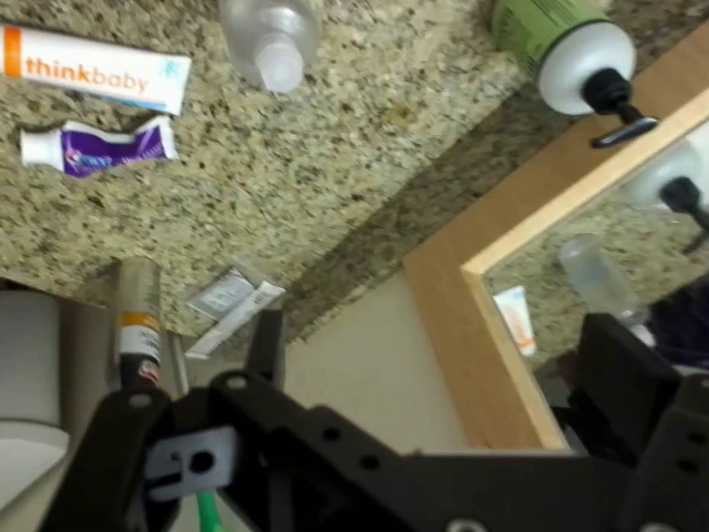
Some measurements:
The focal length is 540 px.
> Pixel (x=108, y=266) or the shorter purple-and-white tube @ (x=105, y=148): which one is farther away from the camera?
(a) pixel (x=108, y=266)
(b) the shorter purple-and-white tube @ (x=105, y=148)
(a) pixel (x=108, y=266)
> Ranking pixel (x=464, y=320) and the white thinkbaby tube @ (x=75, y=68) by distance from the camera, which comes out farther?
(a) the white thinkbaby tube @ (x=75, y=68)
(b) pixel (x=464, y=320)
(b) pixel (x=464, y=320)
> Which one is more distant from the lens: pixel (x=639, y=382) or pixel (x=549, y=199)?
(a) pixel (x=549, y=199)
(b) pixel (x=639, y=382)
(a) pixel (x=549, y=199)
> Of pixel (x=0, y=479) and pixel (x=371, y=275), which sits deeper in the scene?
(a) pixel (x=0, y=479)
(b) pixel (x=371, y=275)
(a) pixel (x=0, y=479)
